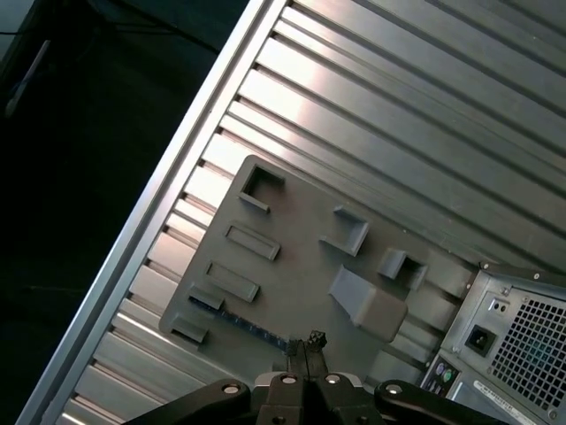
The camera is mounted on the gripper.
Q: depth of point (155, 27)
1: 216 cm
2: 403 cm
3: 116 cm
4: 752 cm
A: 3
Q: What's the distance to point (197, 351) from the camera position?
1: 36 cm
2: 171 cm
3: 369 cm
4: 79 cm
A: 1
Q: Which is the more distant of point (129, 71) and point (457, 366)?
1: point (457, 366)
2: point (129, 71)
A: 2
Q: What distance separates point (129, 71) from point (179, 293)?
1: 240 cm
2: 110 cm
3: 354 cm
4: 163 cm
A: 2
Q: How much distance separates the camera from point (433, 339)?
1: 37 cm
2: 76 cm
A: 1
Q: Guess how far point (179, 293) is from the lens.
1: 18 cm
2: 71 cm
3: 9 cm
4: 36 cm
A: 4
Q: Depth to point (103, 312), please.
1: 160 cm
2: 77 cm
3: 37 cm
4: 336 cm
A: 3
